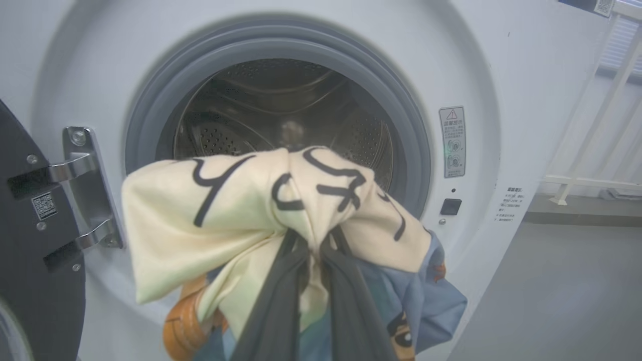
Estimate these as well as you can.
Question: What's the distance to the metal hinge from the camera position? Roughly is fine. Write 'none' for anything that's not in the picture.
Answer: 0.24 m

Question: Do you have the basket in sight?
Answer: No

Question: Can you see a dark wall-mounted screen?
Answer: No

